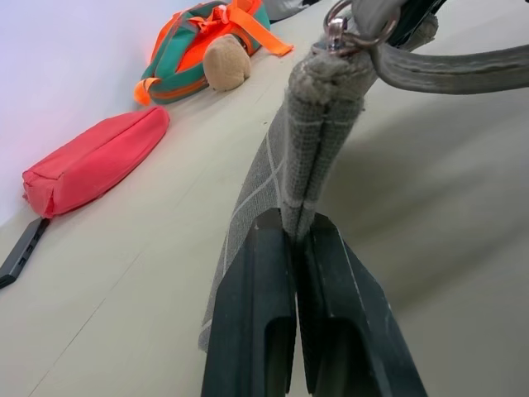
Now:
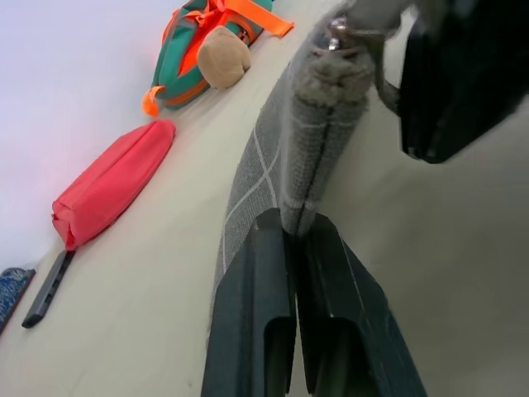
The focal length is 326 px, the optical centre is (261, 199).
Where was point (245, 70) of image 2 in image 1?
[245, 78]
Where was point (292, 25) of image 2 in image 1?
[291, 48]
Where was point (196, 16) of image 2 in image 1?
[199, 22]
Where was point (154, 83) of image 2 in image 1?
[147, 75]
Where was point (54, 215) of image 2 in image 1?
[27, 183]
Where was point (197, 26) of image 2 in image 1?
[198, 31]
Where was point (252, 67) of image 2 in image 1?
[251, 77]
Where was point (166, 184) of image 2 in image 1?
[164, 166]
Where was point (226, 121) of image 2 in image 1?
[227, 118]
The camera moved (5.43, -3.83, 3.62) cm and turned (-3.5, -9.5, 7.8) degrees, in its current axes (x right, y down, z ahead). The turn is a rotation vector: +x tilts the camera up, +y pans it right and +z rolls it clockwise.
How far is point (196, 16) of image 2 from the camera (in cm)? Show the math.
In image 1: (199, 22)
Lens distortion: small
With the camera's turn undone = (199, 22) rotated by (3.5, 9.5, -7.8) degrees = (228, 7)
Parallax in x = 228 - 196 = 32 px
Pixels from centre = 228 - 261 = -33 px
Depth = (focal length × move right - pixels from centre × move ahead) / parallax = (326 × 5.43 - (-33) × 3.62) / 32 = (1770.18 - (-119.46)) / 32 = 1889.64 / 32 = 59.1 cm
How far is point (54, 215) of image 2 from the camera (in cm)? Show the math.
In image 1: (27, 183)
Lens distortion: small
With the camera's turn undone = (27, 183) rotated by (3.5, 9.5, -7.8) degrees = (99, 191)
Parallax in x = 99 - 54 = 45 px
Pixels from centre = 99 - 261 = -162 px
Depth = (focal length × move right - pixels from centre × move ahead) / parallax = (326 × 5.43 - (-162) × 3.62) / 45 = (1770.18 - (-586.44)) / 45 = 2356.62 / 45 = 52.4 cm
